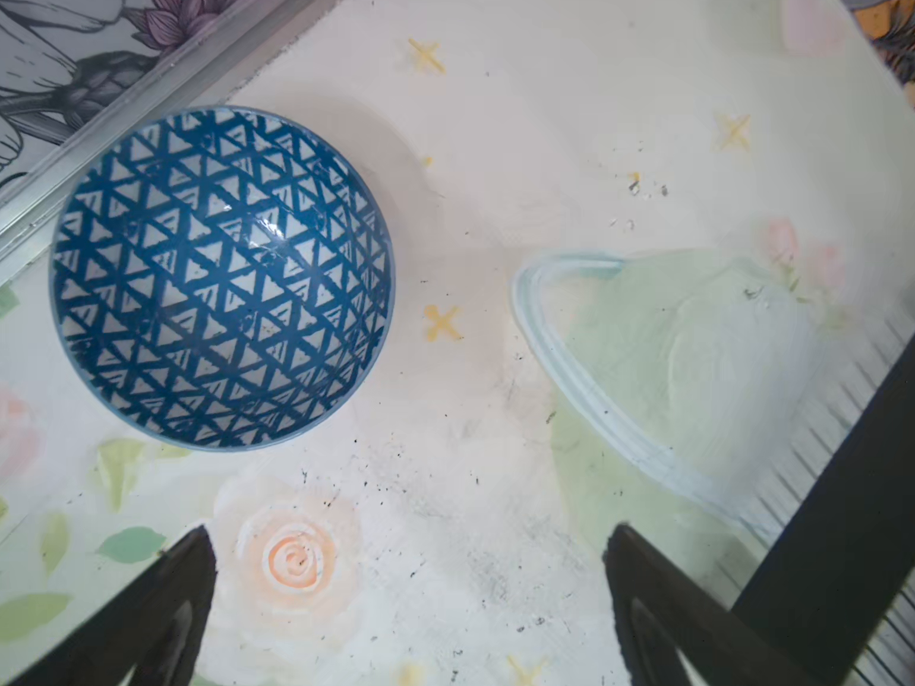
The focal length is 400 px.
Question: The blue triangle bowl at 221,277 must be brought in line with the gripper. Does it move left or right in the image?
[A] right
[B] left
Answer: [A]

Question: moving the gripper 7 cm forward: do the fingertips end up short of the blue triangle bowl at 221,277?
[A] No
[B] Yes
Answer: [B]

